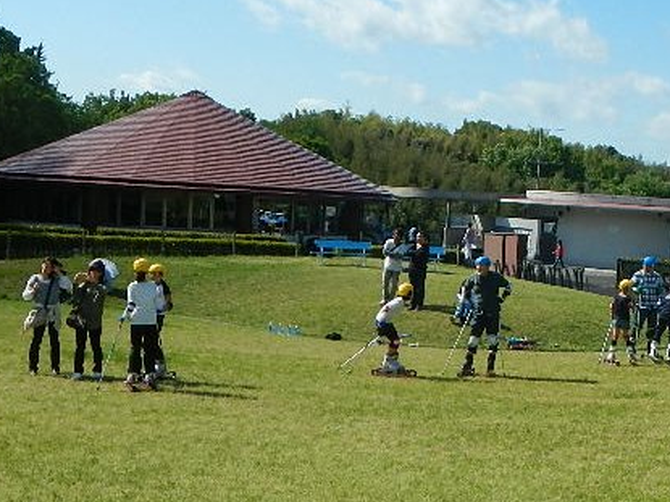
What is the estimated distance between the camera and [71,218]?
162 feet

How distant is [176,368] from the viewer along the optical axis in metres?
18.7

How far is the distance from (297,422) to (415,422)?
1.43m

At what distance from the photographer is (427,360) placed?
20.7 meters

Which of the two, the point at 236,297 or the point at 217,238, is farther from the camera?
the point at 217,238

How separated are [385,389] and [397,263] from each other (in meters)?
8.83

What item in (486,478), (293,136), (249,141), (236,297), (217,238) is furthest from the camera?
(293,136)

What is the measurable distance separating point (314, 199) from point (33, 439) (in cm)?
3540

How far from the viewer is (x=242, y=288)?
31237 mm

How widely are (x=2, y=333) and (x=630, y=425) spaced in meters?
14.3

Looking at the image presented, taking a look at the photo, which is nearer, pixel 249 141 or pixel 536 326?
pixel 536 326

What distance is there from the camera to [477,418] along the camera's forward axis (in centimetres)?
1422

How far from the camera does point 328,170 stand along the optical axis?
1988 inches

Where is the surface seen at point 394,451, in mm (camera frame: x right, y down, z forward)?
(641, 2153, 12160)

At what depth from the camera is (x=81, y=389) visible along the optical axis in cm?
1660

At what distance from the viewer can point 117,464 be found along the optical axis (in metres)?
11.6

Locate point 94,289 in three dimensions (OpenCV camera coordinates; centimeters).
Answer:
(-350, 59, 1763)

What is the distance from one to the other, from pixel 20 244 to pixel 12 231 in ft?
3.45

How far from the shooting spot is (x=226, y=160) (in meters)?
48.9

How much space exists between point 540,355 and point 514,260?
1459 centimetres

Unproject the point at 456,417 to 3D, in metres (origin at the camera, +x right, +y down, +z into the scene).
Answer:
(1.54, 2.12, 14.35)

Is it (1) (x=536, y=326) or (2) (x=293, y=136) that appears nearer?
(1) (x=536, y=326)

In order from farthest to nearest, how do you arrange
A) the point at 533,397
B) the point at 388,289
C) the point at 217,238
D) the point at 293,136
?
the point at 293,136, the point at 217,238, the point at 388,289, the point at 533,397
